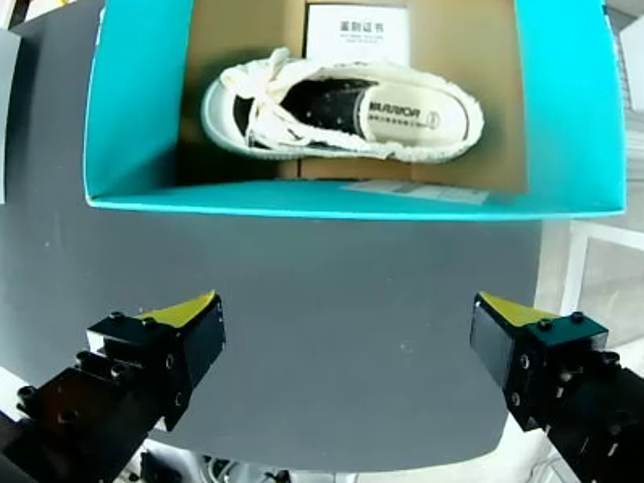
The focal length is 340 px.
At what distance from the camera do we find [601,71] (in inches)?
6.92

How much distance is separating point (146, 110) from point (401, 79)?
23.4 cm

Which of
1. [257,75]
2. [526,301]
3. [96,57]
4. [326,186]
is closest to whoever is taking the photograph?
[96,57]

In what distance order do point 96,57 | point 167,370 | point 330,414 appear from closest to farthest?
1. point 167,370
2. point 96,57
3. point 330,414

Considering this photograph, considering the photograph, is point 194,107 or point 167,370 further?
point 194,107

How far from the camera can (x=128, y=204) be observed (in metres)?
0.203

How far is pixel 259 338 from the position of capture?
38.4 cm

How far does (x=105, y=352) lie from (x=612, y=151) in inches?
12.25

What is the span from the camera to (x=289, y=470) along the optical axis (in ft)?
1.499

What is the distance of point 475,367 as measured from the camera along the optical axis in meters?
0.376

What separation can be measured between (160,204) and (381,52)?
26.6 centimetres

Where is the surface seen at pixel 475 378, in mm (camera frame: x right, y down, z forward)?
(187, 183, 379)

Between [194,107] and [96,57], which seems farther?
[194,107]

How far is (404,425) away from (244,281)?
0.278 metres

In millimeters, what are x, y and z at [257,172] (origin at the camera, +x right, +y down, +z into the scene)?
(-68, -71, 345)

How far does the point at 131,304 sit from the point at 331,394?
275 millimetres

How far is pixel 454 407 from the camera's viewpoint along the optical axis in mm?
390

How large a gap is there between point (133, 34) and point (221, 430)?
19.08 inches

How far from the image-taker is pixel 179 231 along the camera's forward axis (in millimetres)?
367

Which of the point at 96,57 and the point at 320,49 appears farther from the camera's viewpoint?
the point at 320,49

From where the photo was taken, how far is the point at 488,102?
0.311 metres

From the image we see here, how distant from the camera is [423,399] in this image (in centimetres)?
38.8

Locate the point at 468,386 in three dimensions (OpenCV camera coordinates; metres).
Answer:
(0.180, 0.194, 0.382)
